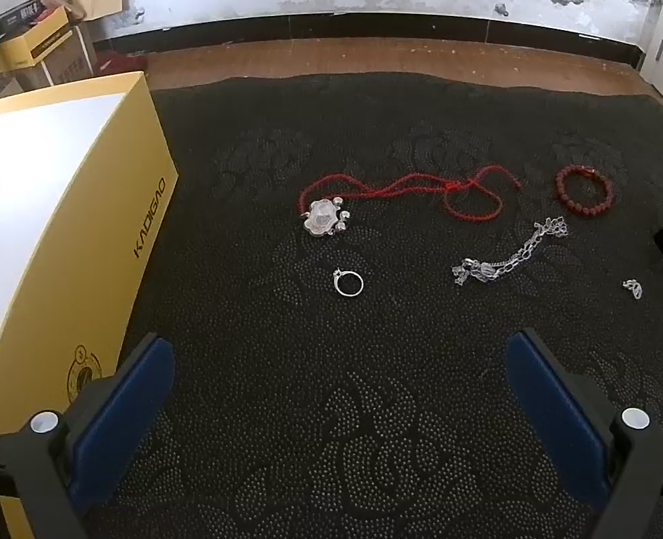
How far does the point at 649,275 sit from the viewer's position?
263mm

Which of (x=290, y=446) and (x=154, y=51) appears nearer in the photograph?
(x=290, y=446)

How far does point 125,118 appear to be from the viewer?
23.3 cm

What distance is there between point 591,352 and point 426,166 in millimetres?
203

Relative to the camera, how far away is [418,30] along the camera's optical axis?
4.481 feet

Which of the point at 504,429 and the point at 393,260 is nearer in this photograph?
the point at 504,429

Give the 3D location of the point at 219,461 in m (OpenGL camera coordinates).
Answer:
(-0.063, -0.110, -0.209)

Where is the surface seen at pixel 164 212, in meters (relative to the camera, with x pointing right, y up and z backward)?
(-0.134, 0.044, -0.308)

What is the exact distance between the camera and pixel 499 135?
1.184 ft

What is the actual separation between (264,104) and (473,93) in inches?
9.05

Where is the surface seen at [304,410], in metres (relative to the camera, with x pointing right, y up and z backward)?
(-0.016, -0.082, -0.227)

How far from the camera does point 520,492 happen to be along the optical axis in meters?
0.190

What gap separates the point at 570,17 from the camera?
4.083ft

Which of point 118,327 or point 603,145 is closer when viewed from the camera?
point 118,327

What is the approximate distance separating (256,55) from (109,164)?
1349 millimetres

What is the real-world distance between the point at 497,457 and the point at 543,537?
61mm

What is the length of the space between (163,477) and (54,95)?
11.69 inches

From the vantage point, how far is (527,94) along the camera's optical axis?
0.407 metres

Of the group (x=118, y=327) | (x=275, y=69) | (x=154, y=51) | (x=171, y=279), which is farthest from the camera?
(x=154, y=51)

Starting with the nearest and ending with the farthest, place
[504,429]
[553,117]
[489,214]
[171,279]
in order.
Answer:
[504,429] → [171,279] → [489,214] → [553,117]

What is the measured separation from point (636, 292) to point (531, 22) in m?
1.554

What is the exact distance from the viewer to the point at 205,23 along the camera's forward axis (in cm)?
134.0

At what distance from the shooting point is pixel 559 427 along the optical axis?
79 mm
